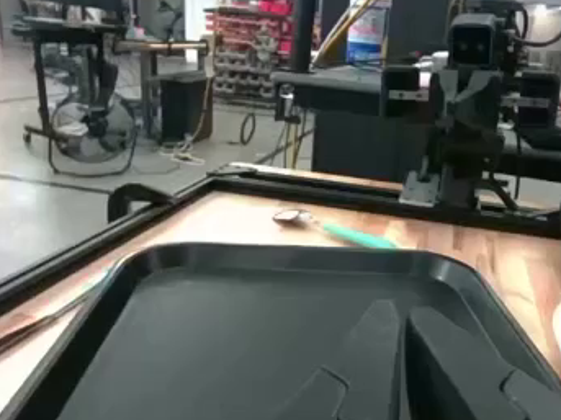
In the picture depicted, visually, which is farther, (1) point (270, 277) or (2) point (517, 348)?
(1) point (270, 277)

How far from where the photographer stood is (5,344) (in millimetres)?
425

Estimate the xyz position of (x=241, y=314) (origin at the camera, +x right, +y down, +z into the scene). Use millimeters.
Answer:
(-33, 92, 470)

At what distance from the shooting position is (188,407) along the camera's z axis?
14.07 inches

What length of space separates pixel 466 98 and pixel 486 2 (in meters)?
0.147

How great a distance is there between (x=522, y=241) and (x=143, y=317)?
0.474 m

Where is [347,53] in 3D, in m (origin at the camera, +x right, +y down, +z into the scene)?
(0.167, -0.383, 1.299)

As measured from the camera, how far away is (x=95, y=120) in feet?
11.946

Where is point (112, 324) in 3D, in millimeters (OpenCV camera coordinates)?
(-137, 95, 455)

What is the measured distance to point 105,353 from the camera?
415mm

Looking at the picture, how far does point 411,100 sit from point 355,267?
7.80 inches

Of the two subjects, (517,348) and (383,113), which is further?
(383,113)

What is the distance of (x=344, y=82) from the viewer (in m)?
0.993

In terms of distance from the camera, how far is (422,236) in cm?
65.9

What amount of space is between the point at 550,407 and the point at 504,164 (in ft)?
2.803

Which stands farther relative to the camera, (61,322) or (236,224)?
(236,224)

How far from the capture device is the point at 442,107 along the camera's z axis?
53.7cm

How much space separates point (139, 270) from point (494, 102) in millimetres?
396

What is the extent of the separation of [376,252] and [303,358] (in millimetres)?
178

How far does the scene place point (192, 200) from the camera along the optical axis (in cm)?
75.5

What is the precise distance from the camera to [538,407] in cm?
5.9
